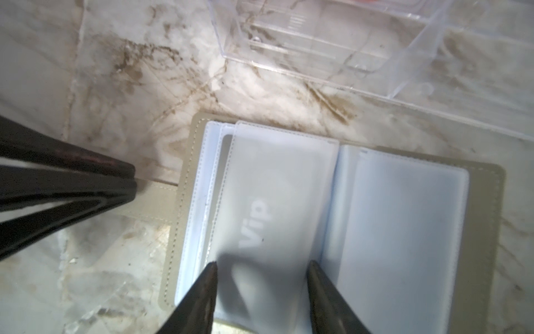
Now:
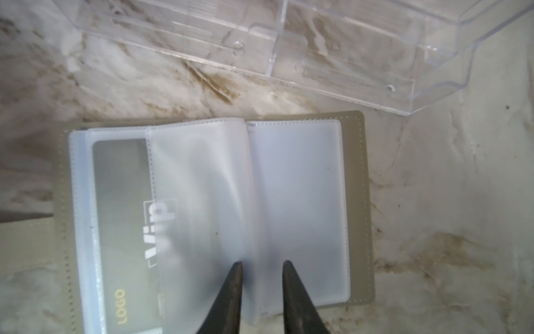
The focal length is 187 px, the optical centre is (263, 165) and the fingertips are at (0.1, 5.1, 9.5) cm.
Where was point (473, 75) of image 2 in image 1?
out of view
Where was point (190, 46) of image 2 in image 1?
[313, 69]
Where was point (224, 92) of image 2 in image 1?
[340, 112]
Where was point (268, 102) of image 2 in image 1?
[386, 124]
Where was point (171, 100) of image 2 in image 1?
[290, 118]
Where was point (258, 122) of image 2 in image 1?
[371, 150]
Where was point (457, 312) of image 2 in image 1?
out of view
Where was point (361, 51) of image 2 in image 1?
[503, 71]
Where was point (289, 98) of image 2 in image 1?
[410, 121]
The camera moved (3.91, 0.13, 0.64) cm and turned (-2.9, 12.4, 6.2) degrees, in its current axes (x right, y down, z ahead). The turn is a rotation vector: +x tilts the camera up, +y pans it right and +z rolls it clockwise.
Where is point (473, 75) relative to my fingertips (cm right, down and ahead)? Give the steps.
Same point in image 1: out of view, so can't triangulate
Estimated depth ≈ 13.2 cm
Right of the camera ≈ 14.9 cm
Down from the camera ≈ -5.9 cm
Offset = (right, down, depth) − fingertips = (14.9, -5.9, 13.2) − (0.1, 5.1, 9.5) = (14.8, -11.0, 3.7) cm
Would the fingertips close on that exact spot? no
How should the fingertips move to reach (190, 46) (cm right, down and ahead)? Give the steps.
Same point in image 1: (313, 69)
Lens distortion: small
Without the rotation = (313, 69) rotated by (2.9, -12.4, -6.2) degrees = (261, 57)
Disparity in x = 261 − 190 = 71 px
Pixels from centre = 261 − 263 = -2 px
Depth = (focal length × move right − pixels from centre × move ahead) / disparity = (187 × 3.91 − (-2) × 0.64) / 71 = (731.17 − (-1.28)) / 71 = 732.45 / 71 = 10.3 cm
Right of the camera ≈ -4.0 cm
Down from the camera ≈ -6.1 cm
Offset = (right, down, depth) − fingertips = (-4.0, -6.1, 10.3) − (0.1, 5.1, 9.5) = (-4.1, -11.2, 0.8) cm
Would the fingertips close on that exact spot? no
